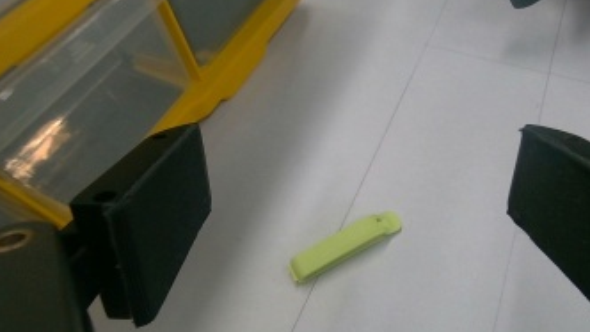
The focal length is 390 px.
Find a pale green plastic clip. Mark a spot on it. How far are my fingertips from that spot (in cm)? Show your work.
Where the fingertips would meet: pixel (350, 162), depth ≈ 10.8 cm
Pale green plastic clip: pixel (368, 229), depth ≈ 21.1 cm
Ahead = object depth - fingertip depth = 21.1 - 10.8 = 10.3 cm
Right of the fingertips ≈ 1.4 cm
Down from the fingertips ≈ 3.2 cm
Total distance = sqrt(ahead^2 + right^2 + down^2) = sqrt(10.3^2 + 1.4^2 + 3.2^2) = 10.9 cm
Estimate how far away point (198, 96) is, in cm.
25.7
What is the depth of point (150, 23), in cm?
21.1
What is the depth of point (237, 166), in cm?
25.2
